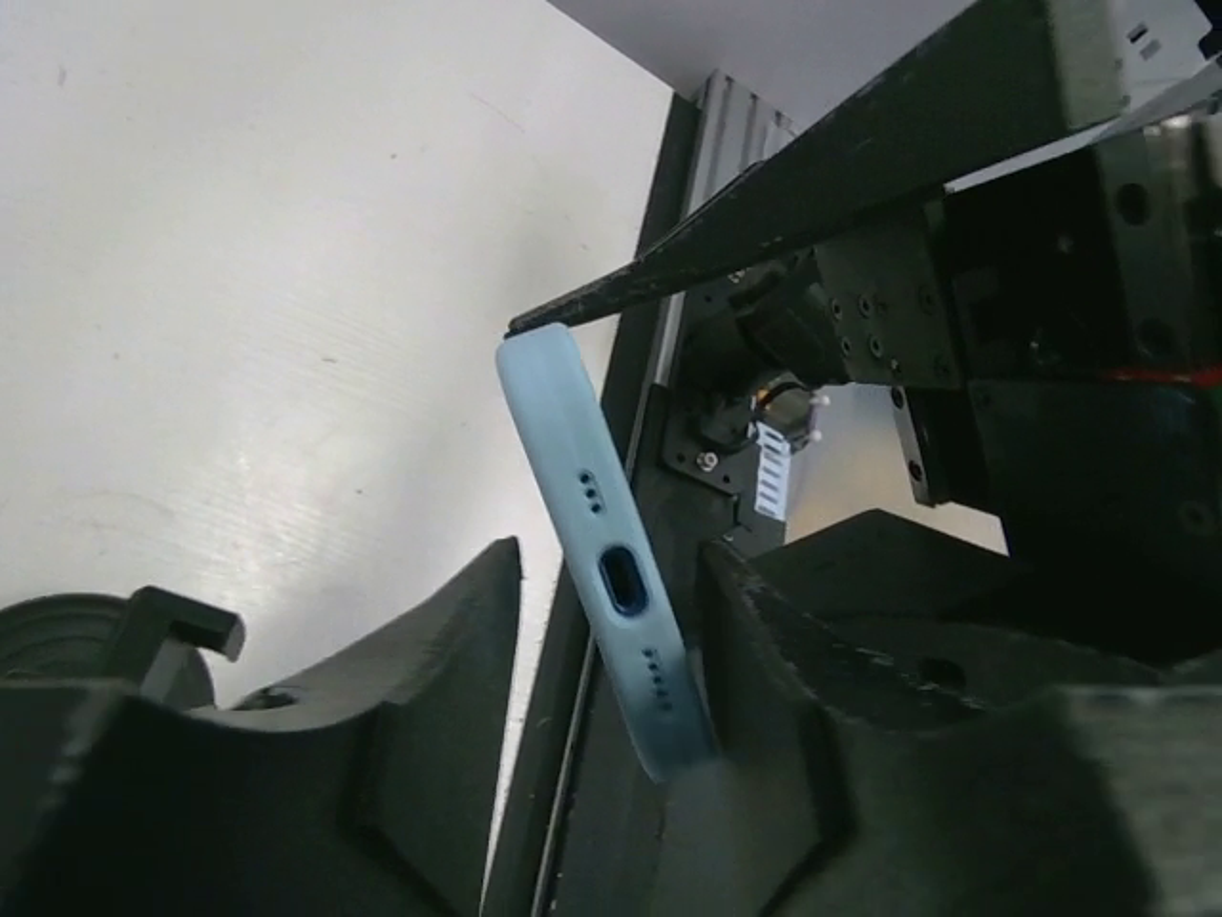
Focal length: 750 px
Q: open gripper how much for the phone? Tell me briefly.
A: The phone has a width of 12 millimetres.
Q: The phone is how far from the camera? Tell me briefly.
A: Measured from the camera, the phone is 109 millimetres away.
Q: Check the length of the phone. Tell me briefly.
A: The true length of the phone, not its pixel size, is 71 millimetres.
